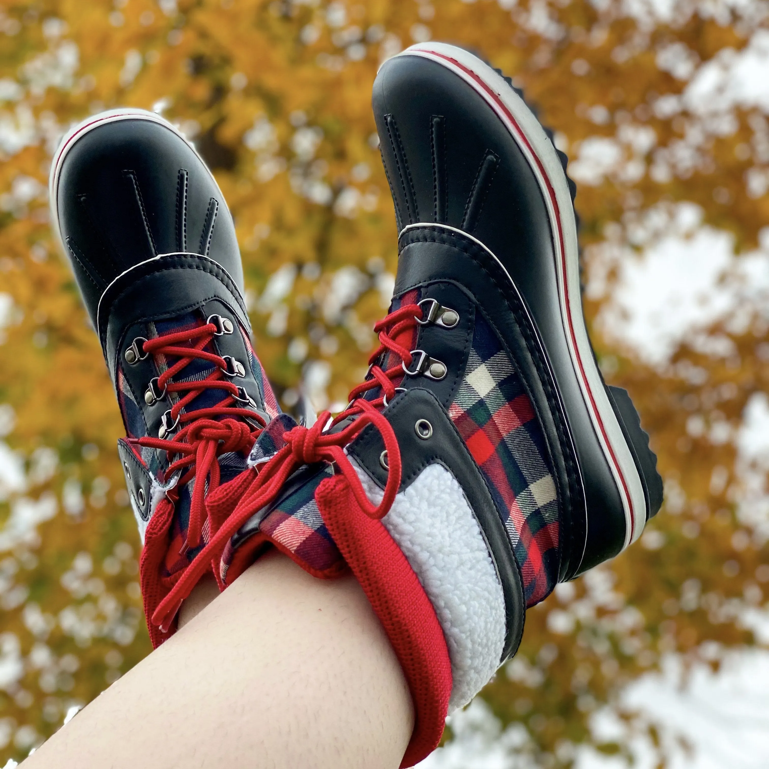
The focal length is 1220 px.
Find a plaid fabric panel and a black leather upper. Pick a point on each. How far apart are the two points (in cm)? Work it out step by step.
Plaid fabric panel: pixel (511, 458), depth ≈ 58.1 cm
Black leather upper: pixel (519, 232), depth ≈ 62.5 cm
Gap in the image plane ≈ 11.3 cm
Depth gap = 62.5 − 58.1 = 4.4 cm
Total distance = √(gap in the image plane² + depth gap²) = √(11.3² + 4.4²) = 12.1 cm
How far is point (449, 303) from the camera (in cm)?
60.9
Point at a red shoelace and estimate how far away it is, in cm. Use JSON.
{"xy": [299, 454], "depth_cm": 53.2}
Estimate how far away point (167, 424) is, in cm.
66.3
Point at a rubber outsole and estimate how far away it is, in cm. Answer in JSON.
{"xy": [564, 266], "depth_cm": 63.3}
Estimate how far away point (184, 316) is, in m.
0.696
